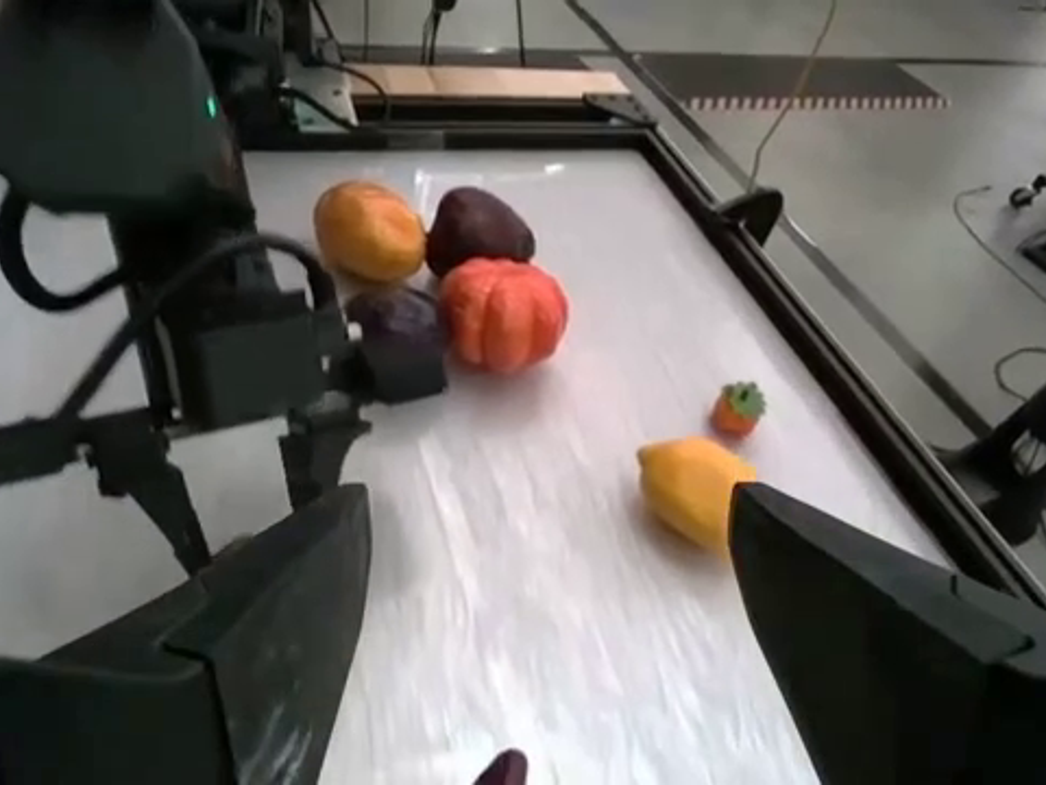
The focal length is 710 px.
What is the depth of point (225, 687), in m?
0.060
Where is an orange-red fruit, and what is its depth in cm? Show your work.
Pixel: (504, 302)
Edge pixels: (445, 315), (567, 315)
Apparent size = 567 − 445 = 122 px
True size ≈ 7.6 cm
Distance from the camera = focal length × true size ÷ apparent size = 710 × 7.6 ÷ 122 = 44.2 cm
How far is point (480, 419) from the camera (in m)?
0.440
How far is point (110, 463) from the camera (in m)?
0.256
